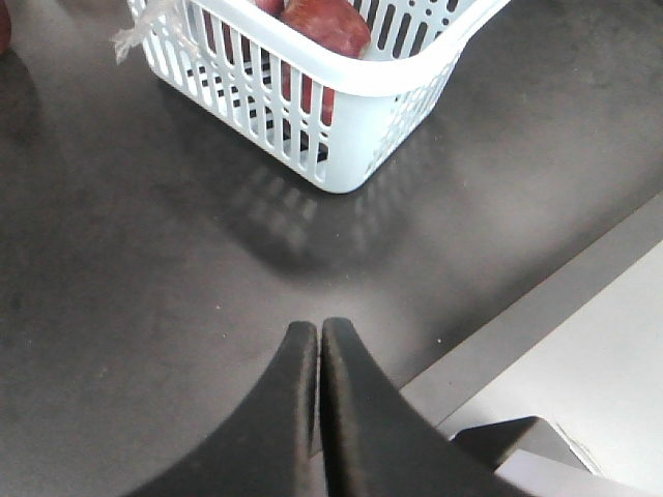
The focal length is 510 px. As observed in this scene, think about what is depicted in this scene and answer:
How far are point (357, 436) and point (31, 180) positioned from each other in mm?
392

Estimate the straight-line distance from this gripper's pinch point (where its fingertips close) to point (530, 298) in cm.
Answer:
22.0

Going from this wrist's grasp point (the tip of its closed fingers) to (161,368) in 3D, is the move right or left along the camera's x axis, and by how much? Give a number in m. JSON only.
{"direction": "left", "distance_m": 0.100}

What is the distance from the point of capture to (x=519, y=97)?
1.576ft

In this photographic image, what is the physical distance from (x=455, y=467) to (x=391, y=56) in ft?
1.439

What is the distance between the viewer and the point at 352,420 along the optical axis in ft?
0.250

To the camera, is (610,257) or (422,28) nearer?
(610,257)

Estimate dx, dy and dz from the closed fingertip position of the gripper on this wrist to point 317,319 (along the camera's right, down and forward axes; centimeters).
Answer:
(-0.1, 3.2, 23.2)

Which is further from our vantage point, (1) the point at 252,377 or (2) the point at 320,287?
(2) the point at 320,287

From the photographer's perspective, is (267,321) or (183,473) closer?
(183,473)

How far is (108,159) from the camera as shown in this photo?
0.404m

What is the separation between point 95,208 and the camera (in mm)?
381

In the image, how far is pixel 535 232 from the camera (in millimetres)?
403

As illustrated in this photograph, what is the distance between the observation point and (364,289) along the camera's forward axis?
0.367 meters

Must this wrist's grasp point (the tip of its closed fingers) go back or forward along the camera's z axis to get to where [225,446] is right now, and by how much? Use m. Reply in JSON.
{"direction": "back", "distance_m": 0.052}

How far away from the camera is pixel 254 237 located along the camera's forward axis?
38.0 centimetres

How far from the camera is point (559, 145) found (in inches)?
17.82

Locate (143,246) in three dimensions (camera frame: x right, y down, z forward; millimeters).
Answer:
(-126, 12, 368)

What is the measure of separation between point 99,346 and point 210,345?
0.069m

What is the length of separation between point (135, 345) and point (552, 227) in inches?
12.65

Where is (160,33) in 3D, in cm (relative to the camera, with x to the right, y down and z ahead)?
(-11.5, -14.3, 37.2)

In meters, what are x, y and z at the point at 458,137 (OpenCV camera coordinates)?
(0.122, -0.082, 0.449)

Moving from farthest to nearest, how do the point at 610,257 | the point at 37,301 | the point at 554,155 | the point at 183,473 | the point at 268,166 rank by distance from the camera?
the point at 554,155
the point at 268,166
the point at 37,301
the point at 610,257
the point at 183,473

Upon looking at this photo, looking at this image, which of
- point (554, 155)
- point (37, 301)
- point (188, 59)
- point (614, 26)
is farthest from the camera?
point (614, 26)

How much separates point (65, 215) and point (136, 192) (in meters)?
0.051

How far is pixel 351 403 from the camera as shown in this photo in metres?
0.081

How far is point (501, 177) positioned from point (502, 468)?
0.239 metres
